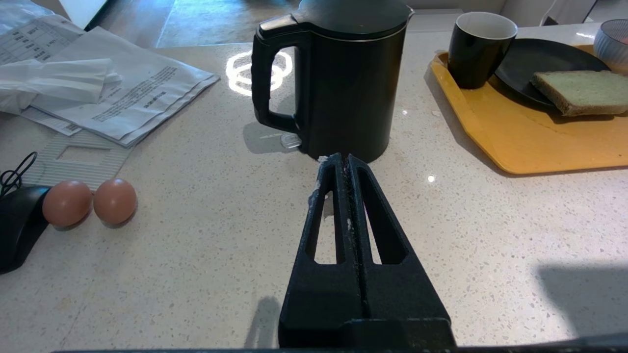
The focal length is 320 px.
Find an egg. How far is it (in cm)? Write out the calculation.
Location: (66, 205)
Endpoints: (51, 187), (82, 218)
Apparent size = √((82 - 51)² + (218 - 187)²) = 44 px
Actual size ≈ 4.9 cm
Depth = focal length × actual size / apparent size = 320 × 4.9 / 44 = 35.6 cm
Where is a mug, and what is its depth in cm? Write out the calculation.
Location: (484, 31)
Endpoints: (452, 37), (501, 61)
Apparent size = √((501 - 452)² + (61 - 37)²) = 55 px
Actual size ≈ 8.6 cm
Depth = focal length × actual size / apparent size = 320 × 8.6 / 55 = 50.0 cm
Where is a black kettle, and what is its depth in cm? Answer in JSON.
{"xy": [345, 33], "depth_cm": 30.4}
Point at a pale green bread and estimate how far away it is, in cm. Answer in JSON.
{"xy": [585, 92], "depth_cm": 48.3}
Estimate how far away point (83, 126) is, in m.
0.474
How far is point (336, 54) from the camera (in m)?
0.319
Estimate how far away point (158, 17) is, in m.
2.487
